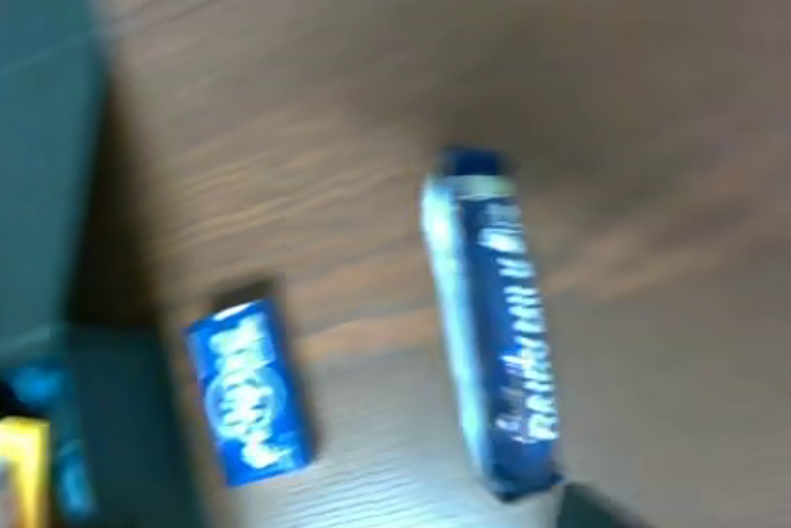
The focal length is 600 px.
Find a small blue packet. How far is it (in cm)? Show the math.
Position in the image: (482, 263)
Opposite edges: (459, 149), (527, 493)
Span in pixels = sqrt((527 - 459)^2 + (493 - 149)^2) = 351 px
True span: about 14.3 cm
Depth = focal length * true span / span in pixels = 600 * 14.3 / 351 = 24.4 cm
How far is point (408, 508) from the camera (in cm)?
27.0
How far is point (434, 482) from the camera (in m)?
0.268
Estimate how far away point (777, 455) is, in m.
0.237
